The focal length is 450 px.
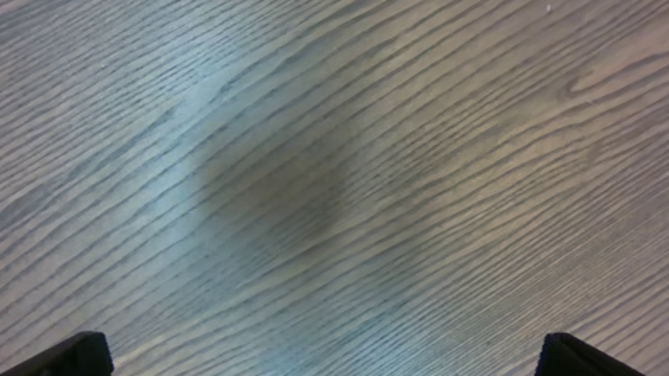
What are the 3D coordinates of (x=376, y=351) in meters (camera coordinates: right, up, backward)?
(0.030, -0.117, -0.322)

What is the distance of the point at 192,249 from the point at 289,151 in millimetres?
90

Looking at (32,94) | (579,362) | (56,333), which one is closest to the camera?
(579,362)

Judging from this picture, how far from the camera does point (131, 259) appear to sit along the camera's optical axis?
28.2cm

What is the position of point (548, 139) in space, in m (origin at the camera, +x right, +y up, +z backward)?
(0.151, 0.034, -0.323)

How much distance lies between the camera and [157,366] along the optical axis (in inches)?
11.59

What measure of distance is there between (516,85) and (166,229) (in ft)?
0.83

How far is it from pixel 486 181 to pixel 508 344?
12.6 centimetres

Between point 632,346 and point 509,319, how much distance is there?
111 millimetres

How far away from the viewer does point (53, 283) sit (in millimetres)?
275

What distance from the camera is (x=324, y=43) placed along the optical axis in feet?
0.94

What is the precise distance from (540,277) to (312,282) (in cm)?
17.0

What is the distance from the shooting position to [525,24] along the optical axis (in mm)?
309

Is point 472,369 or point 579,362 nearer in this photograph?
point 579,362

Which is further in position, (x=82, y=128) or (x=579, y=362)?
(x=82, y=128)

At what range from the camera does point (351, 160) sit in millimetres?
300

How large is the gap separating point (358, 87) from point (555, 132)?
146 millimetres

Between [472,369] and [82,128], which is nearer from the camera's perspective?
[82,128]

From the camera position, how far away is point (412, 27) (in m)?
0.29

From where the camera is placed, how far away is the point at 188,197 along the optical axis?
284 millimetres

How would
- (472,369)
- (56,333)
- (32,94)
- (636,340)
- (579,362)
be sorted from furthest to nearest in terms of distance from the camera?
(636,340), (472,369), (56,333), (32,94), (579,362)

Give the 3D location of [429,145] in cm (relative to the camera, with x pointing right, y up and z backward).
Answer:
(6.4, 2.9, -30.8)

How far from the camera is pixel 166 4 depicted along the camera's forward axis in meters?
0.27
